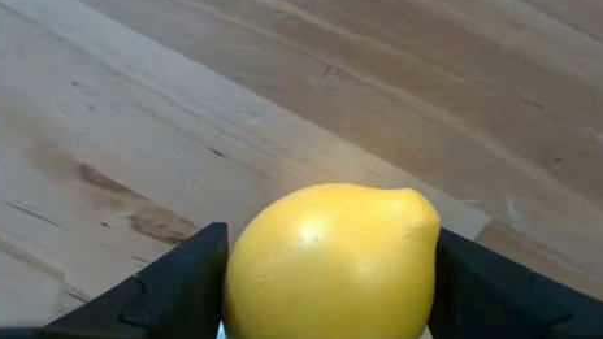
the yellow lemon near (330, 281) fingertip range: 3.3 centimeters.
